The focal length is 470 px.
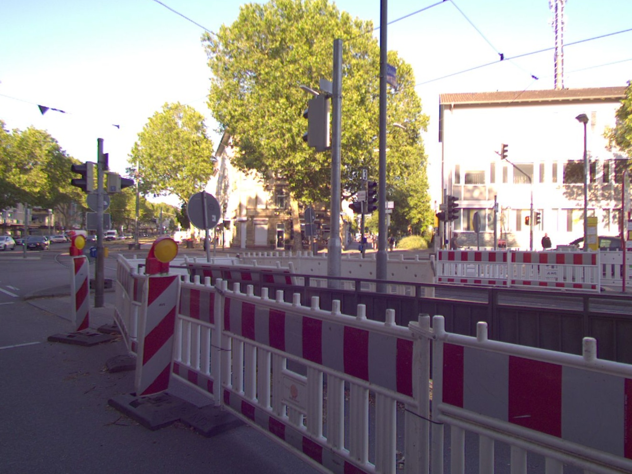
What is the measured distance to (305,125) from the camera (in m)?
5.18

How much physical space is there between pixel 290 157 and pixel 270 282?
30.9m

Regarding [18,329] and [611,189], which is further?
[611,189]

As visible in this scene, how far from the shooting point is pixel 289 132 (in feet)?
112

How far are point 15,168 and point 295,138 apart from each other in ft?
164

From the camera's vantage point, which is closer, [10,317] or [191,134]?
[10,317]

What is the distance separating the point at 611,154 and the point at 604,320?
32444 mm

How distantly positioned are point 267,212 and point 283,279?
49.0 meters

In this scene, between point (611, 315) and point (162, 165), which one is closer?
point (611, 315)

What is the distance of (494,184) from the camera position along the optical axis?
42.5 metres

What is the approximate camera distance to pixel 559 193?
1404 inches

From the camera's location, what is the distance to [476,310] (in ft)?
31.4

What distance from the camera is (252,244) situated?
2142 inches

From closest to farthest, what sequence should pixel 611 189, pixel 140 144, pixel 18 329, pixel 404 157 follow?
pixel 18 329
pixel 611 189
pixel 404 157
pixel 140 144

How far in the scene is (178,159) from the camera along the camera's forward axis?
5825 centimetres

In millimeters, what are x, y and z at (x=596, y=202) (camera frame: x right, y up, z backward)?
(21654, 2610, -34964)

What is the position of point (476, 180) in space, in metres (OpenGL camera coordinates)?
(14.96, 5.12, -42.90)

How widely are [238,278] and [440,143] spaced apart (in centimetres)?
4932

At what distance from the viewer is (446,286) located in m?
4.15

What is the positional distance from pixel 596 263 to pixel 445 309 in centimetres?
393

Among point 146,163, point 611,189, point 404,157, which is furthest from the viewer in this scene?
point 146,163

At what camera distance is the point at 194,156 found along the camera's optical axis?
59667 millimetres

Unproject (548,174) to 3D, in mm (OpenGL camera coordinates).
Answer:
(18388, 4790, -35875)
